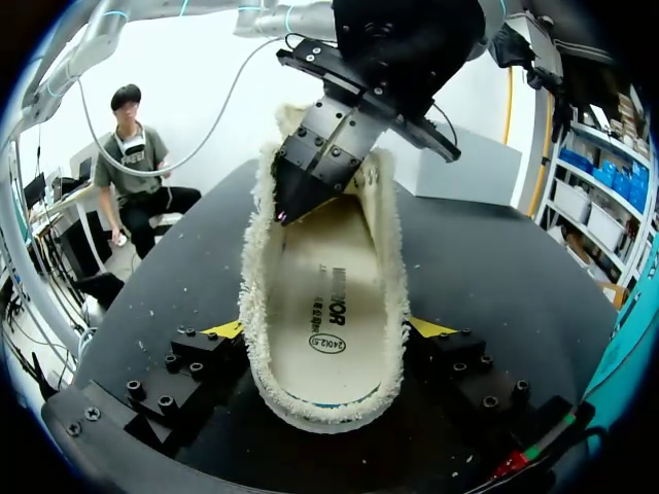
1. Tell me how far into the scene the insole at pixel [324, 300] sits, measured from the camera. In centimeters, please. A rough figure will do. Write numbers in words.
twelve centimetres
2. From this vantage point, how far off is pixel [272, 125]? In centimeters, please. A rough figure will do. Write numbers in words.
one hundred nineteen centimetres
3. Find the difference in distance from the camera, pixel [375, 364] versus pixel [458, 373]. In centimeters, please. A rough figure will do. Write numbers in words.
three centimetres
